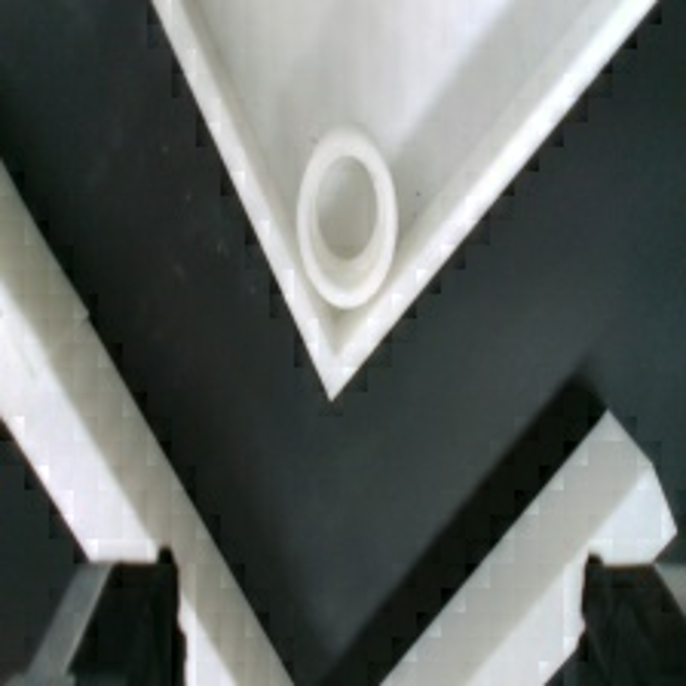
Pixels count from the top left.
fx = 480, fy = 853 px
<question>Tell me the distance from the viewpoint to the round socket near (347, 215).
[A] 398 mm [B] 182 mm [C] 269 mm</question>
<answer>[B] 182 mm</answer>
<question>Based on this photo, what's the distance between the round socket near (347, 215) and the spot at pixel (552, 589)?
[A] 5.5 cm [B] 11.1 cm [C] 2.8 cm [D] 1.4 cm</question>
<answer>[B] 11.1 cm</answer>
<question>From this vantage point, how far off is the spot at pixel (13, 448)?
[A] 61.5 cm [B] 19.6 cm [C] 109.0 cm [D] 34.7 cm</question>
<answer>[B] 19.6 cm</answer>
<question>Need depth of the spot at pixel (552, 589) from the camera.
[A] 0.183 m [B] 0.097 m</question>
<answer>[A] 0.183 m</answer>
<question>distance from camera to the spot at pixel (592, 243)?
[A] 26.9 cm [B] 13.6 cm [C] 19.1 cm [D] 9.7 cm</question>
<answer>[C] 19.1 cm</answer>
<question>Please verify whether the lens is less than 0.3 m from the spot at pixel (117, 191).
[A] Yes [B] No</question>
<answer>[A] Yes</answer>
